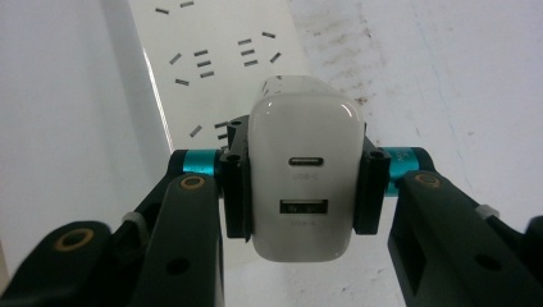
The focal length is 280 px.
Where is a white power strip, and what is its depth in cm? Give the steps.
Pixel: (219, 44)
Edges: (155, 80), (297, 41)
Apparent size = √((297 - 155)² + (80 - 41)²) = 147 px
True size ≈ 8.2 cm
Distance from the camera = focal length · true size / apparent size = 280 · 8.2 / 147 = 15.6 cm
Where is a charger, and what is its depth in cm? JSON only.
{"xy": [306, 120], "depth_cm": 7.6}
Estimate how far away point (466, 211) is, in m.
0.06
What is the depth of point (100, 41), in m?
0.18
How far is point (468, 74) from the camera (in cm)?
19.7
